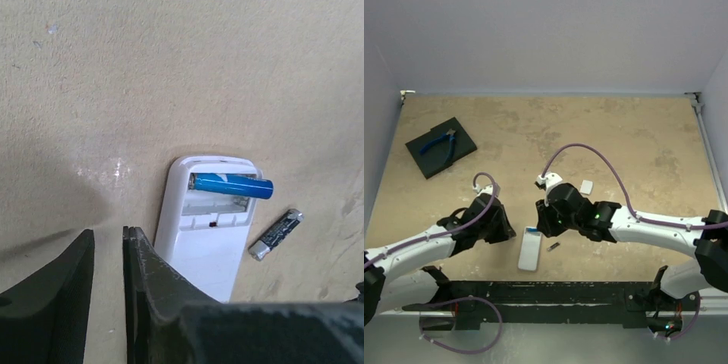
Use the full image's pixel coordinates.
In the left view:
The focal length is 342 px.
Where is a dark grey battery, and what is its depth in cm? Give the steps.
Pixel: (275, 235)
Opposite edges: (252, 256), (299, 210)
Apparent span = √((299 - 252)² + (256 - 210)²) = 66 px
Physical span ≈ 4.3 cm
Depth = focal length × physical span / apparent span = 342 × 4.3 / 66 = 22.3 cm
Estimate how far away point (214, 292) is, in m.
0.190
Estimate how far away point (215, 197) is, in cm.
17.6
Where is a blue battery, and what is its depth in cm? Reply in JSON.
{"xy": [231, 186], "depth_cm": 16.8}
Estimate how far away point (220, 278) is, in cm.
18.9
